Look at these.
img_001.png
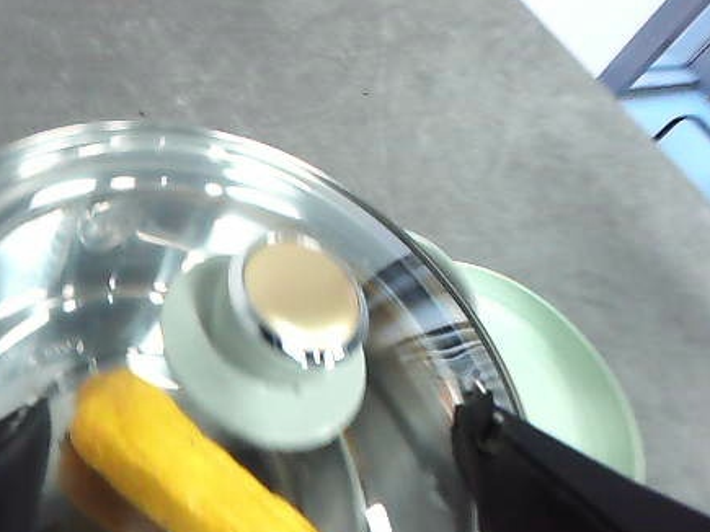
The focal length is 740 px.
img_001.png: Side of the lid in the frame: left.
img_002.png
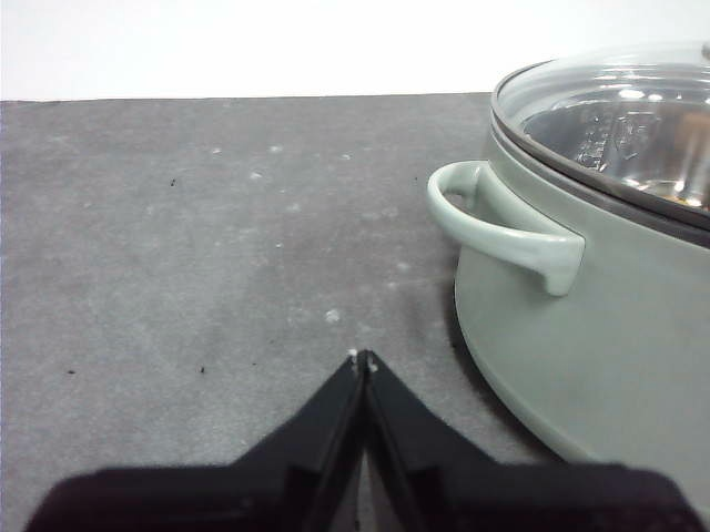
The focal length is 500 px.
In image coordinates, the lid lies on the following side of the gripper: right.
